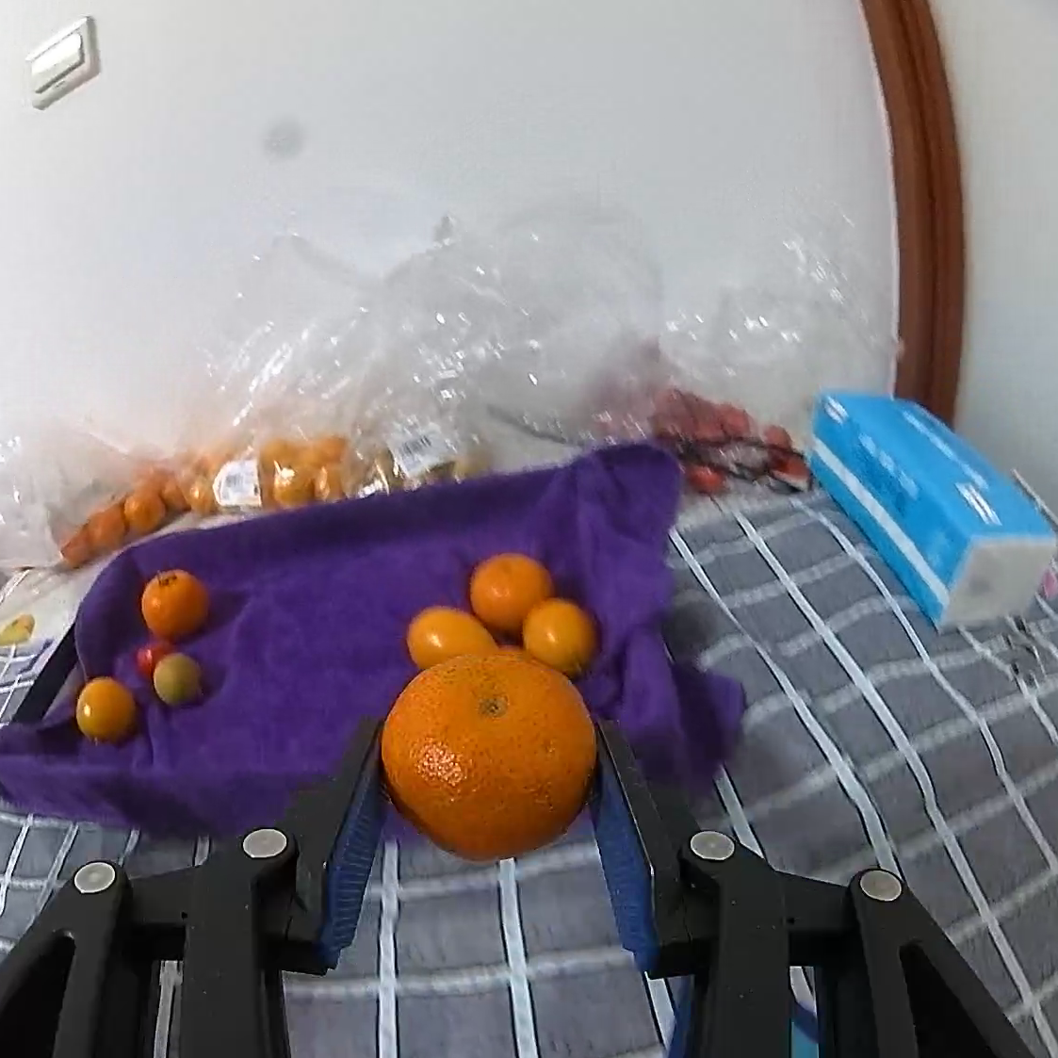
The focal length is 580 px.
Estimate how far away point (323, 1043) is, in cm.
13.5
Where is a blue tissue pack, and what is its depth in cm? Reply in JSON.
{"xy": [967, 543], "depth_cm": 18.9}
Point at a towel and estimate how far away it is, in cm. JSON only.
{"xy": [317, 594], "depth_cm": 33.2}
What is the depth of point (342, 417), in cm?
43.9
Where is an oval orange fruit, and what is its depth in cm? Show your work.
Pixel: (490, 746)
Opposite edges: (383, 769), (595, 743)
Size in pixels = √((595 − 383)² + (769 − 743)²) = 214 px
Physical size ≈ 3.9 cm
Depth = focal length × physical size / size in pixels = 580 × 3.9 / 214 = 10.6 cm
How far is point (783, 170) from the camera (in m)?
0.365
